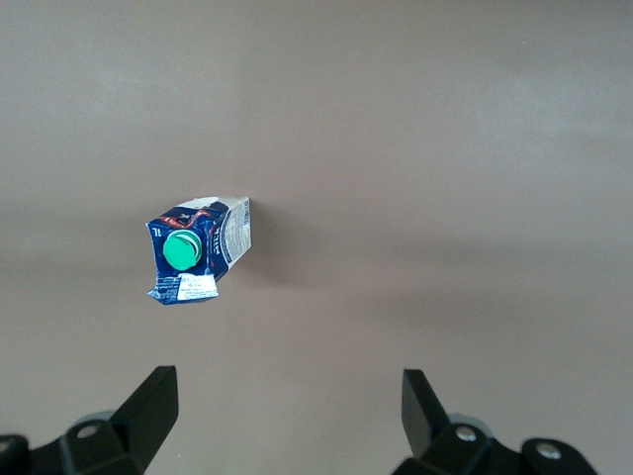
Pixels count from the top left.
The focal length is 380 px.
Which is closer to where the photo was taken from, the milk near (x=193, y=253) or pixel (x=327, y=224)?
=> The milk near (x=193, y=253)
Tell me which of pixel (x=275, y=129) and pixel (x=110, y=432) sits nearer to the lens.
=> Pixel (x=110, y=432)
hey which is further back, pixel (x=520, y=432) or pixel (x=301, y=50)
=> Pixel (x=520, y=432)
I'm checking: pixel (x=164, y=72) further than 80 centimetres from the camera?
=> No
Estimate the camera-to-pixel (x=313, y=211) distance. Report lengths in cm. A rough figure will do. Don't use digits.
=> Fifty-two centimetres
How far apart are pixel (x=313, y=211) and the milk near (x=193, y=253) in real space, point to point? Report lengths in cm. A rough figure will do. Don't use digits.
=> Twenty-three centimetres
